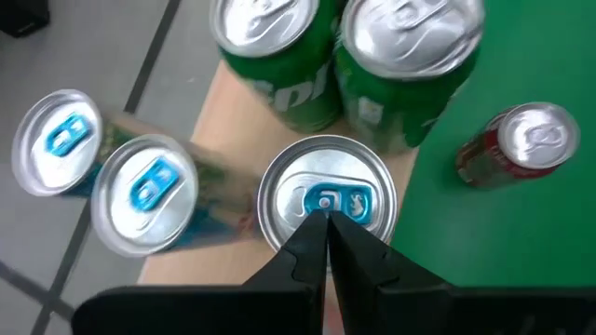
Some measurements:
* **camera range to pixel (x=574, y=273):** 0.315 metres.
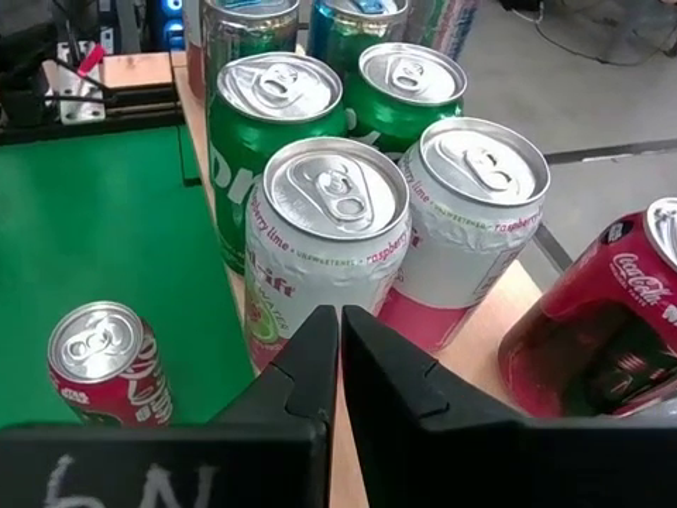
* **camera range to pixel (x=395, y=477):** 0.067 metres.
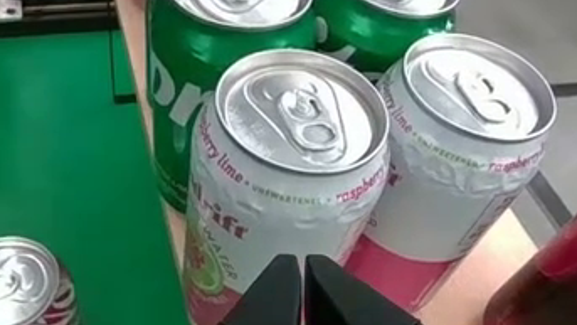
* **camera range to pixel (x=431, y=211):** 0.197 metres.
